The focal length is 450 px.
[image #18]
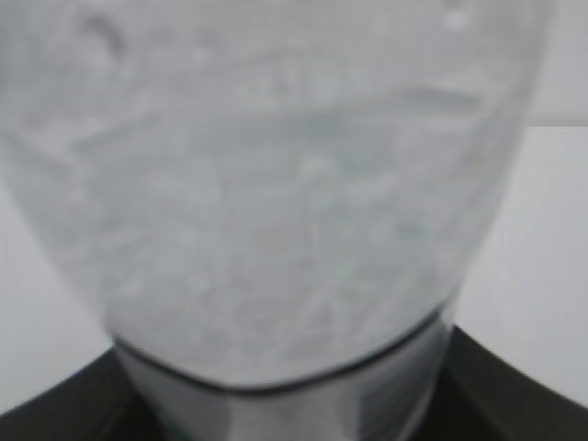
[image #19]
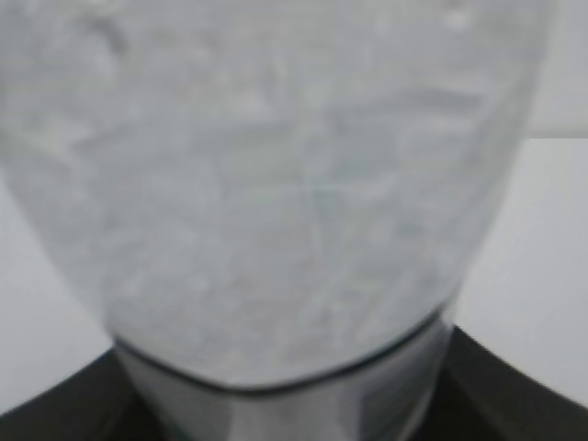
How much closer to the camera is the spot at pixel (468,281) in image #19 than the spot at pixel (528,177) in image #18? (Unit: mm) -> 78 mm
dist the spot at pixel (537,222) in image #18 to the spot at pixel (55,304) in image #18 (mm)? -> 327 mm
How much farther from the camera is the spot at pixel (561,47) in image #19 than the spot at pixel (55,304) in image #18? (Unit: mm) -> 119 mm
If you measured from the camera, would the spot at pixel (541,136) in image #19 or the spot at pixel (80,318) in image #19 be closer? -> the spot at pixel (80,318) in image #19
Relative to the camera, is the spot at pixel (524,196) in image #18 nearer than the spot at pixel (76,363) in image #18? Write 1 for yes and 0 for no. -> 0
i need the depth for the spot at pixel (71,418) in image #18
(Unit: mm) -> 64 mm
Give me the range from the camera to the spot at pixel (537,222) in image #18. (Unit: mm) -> 322 mm
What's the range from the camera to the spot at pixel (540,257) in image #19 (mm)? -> 301 mm
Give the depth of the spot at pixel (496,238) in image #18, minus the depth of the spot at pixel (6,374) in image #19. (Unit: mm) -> 60 mm
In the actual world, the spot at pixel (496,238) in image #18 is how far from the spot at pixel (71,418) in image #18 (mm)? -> 298 mm
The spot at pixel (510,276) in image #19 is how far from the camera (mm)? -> 288 mm
